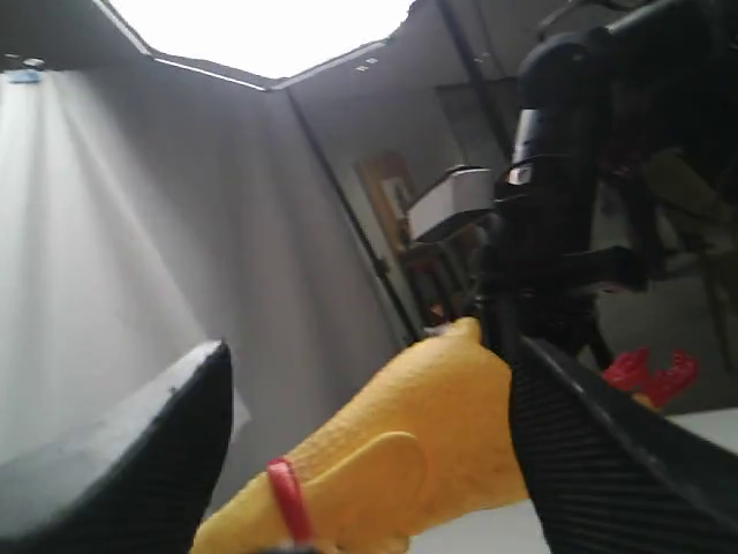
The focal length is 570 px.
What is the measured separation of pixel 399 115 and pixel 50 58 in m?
2.08

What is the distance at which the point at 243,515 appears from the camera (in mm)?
206

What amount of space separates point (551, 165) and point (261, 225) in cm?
81.9

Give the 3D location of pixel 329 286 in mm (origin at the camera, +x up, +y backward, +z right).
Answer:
(-72, -1167, -76)

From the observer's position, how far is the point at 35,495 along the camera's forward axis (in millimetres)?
60

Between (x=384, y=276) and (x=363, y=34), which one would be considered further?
(x=384, y=276)

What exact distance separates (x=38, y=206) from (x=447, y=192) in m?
0.75

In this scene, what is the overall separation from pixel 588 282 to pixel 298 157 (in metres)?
0.96

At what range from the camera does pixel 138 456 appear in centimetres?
7.5

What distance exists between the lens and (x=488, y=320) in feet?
1.05

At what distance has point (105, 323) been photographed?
85.9 centimetres

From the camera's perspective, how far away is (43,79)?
34.66 inches

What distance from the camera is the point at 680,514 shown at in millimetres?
61

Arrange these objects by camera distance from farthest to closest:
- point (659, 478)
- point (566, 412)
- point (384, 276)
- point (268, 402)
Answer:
point (384, 276), point (268, 402), point (566, 412), point (659, 478)

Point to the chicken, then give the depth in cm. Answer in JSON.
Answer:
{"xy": [427, 427], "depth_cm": 23.3}

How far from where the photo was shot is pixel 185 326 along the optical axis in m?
0.93

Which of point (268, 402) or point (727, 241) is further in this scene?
point (727, 241)

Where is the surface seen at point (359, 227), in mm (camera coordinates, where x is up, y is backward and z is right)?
(53, -1264, -16)
